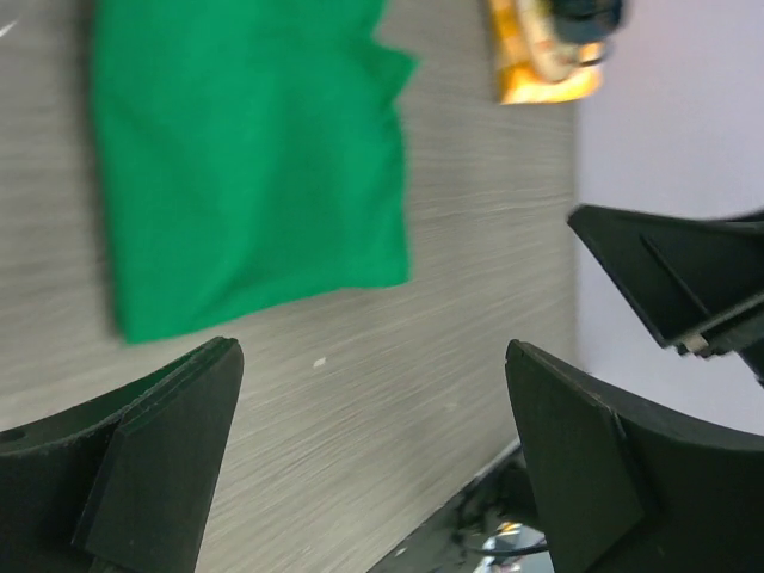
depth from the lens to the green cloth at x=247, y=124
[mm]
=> 247mm
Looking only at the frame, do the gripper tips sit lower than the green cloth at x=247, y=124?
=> yes
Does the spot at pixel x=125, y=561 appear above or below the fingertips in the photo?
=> below
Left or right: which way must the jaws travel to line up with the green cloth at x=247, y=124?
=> left
